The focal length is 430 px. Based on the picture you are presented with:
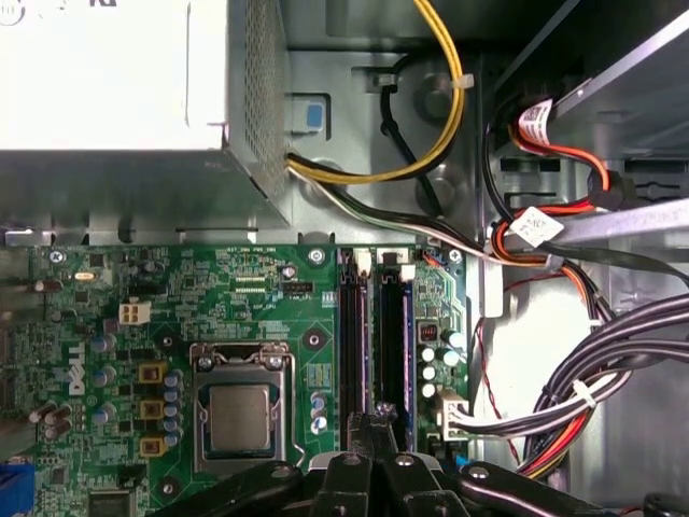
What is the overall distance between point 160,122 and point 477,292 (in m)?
0.194

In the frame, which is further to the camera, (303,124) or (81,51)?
(303,124)

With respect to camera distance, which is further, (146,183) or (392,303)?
(392,303)

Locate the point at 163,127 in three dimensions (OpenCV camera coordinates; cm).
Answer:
(-3.4, -2.6, 8.1)

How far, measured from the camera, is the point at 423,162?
0.182m

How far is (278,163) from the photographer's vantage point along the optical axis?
0.173 meters

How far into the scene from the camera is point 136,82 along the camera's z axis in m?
0.080

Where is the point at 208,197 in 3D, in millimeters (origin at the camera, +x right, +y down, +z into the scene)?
(-42, -21, 134)

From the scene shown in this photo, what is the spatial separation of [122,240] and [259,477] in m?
0.169

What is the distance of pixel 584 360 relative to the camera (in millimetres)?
178

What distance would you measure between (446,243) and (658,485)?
0.630ft

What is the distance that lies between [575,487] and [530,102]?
21.5 cm

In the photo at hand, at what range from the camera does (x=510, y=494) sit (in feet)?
0.294

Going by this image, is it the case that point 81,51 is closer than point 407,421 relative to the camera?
Yes

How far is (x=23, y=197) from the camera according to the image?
12.9 cm

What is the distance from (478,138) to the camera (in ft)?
0.772

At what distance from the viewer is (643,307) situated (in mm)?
168

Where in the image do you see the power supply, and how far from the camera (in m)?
(107, 74), 0.080 m
